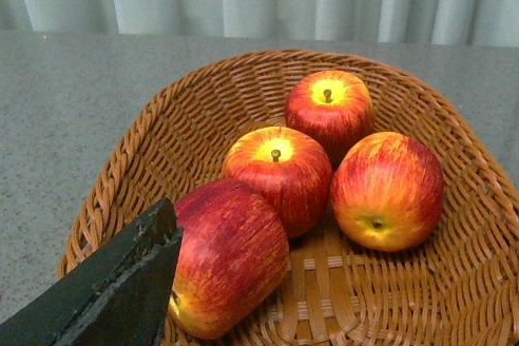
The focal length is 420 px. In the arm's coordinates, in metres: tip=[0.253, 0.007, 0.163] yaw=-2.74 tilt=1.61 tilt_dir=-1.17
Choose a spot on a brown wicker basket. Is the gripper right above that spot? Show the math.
Brown wicker basket: pixel (433, 310)
Spot straight below the gripper: below the image
Gap right in the image ~ 0.065 m
Gap up in the image ~ 0.073 m
Image right, in the arm's axes = (cos(yaw), sin(yaw)) = (cos(-2.74), sin(-2.74)) = (-0.920, -0.391)
Image up, in the arm's axes = (-sin(yaw), cos(yaw)) = (0.391, -0.920)
Move = gap right * image right + gap up * image up = 0.065 * (-0.920, -0.391) + 0.073 * (0.391, -0.920) = (-0.031, -0.093) m
Goal = tip + move = (0.253, 0.007) + (-0.031, -0.093) = (0.222, -0.086) m
Length of the move = sqrt((-0.031)**2 + (-0.093)**2) = 0.098 m
Lined up (within 0.02 m)? 0.098 >= 0.02, so no
